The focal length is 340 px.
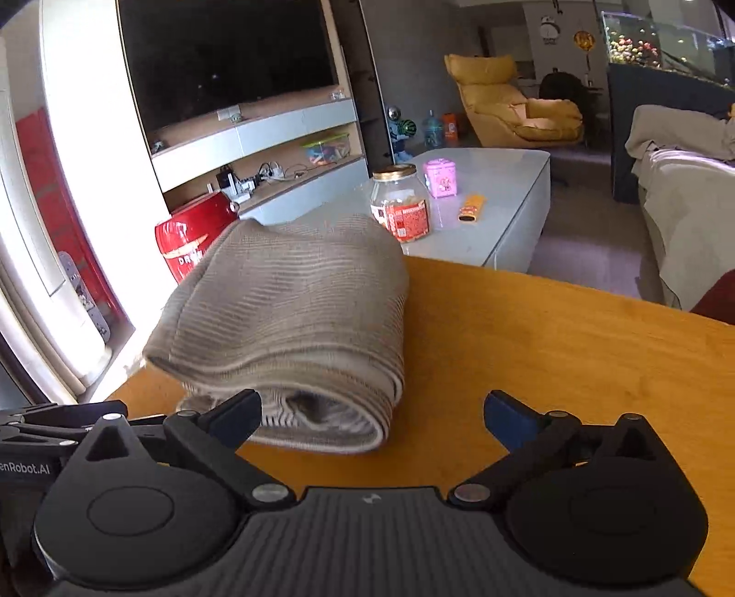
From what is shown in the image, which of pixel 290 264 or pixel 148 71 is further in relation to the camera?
pixel 148 71

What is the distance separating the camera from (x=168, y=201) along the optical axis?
1718 mm

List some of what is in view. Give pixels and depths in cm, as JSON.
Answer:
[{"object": "jar", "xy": [402, 202], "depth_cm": 63.0}, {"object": "pink tin", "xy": [441, 177], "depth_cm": 83.2}, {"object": "table", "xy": [551, 349], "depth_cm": 21.2}, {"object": "garment", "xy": [294, 322], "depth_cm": 18.6}]

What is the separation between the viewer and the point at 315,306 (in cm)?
19.3

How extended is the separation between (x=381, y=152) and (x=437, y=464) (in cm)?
318.4

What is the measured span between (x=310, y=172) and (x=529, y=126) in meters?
1.60

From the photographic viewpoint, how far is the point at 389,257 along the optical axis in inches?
9.76

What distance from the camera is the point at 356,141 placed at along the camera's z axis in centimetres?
264.4

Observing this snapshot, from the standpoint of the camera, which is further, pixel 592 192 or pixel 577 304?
pixel 592 192

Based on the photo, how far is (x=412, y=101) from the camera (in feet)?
10.81

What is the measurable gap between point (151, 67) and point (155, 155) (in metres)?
0.56

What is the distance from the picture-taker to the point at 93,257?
144.8 centimetres

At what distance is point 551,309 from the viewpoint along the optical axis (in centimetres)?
24.4

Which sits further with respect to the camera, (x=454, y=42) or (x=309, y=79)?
(x=454, y=42)

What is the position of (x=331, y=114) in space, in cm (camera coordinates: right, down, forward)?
(-29.9, -154.7, 234.9)

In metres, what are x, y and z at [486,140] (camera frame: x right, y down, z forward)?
(0.765, -1.142, 1.981)

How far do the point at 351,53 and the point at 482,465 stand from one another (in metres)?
3.18

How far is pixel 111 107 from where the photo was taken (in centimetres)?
112.0
